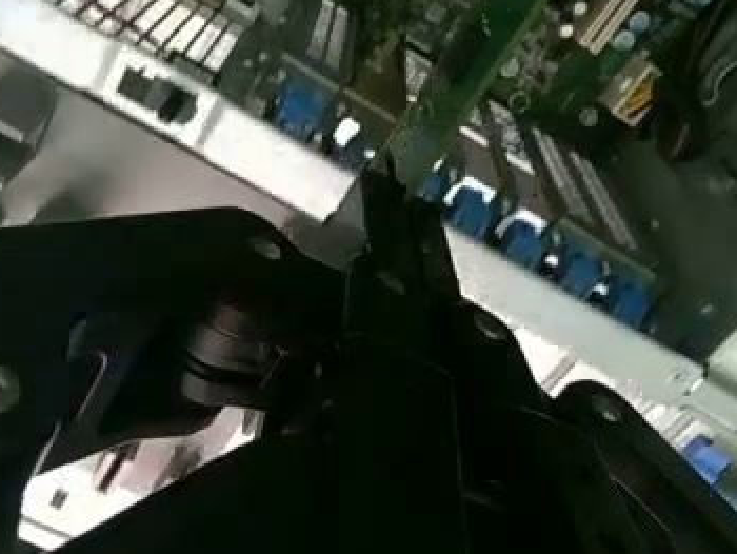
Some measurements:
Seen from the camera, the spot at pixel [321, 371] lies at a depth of one hundred thirteen millimetres.
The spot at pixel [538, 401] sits one hundred eighteen millimetres from the camera.
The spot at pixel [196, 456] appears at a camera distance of four hundred eighty-four millimetres.
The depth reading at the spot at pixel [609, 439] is one hundred eighteen millimetres.
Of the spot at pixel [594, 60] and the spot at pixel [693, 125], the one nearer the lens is the spot at pixel [693, 125].
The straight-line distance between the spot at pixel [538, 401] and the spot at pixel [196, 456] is three hundred ninety-six millimetres.
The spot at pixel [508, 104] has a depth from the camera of three hundred sixty-two millimetres.
